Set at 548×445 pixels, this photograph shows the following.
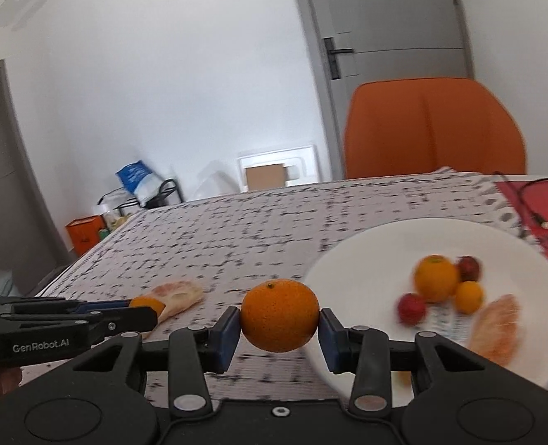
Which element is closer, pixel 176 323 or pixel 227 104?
pixel 176 323

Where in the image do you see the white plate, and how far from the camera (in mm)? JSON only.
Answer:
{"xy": [354, 253], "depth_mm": 263}

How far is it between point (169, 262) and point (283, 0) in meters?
1.611

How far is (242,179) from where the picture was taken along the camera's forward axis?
6.089ft

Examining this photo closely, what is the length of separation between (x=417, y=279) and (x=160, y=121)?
198.9 cm

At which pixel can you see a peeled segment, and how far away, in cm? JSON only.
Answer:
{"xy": [494, 333], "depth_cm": 15.2}

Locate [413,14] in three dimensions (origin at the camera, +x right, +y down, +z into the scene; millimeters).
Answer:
(717, -1109, 1223)

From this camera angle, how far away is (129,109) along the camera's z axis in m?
1.862

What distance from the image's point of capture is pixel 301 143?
1.725 meters

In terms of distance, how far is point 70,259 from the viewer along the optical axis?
7.865 ft

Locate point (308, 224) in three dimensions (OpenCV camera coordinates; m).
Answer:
(0.044, 0.002, 0.395)

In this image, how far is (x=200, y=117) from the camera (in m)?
1.797

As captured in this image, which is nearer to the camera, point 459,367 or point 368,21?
point 459,367

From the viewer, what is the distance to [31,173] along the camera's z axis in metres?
2.076

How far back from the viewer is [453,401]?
0.049 metres

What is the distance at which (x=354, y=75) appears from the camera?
146.6 centimetres

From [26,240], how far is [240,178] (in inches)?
78.79

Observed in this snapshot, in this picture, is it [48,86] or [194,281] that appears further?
[48,86]

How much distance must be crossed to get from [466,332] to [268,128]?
1679mm
